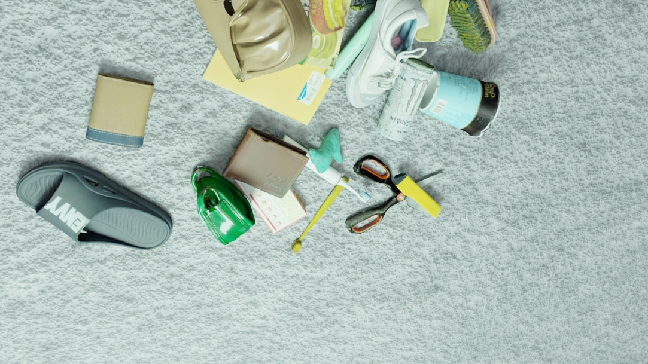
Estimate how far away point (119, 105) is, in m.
0.876
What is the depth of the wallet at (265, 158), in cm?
97.0
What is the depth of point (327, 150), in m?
0.986
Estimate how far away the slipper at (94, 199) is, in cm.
93.9
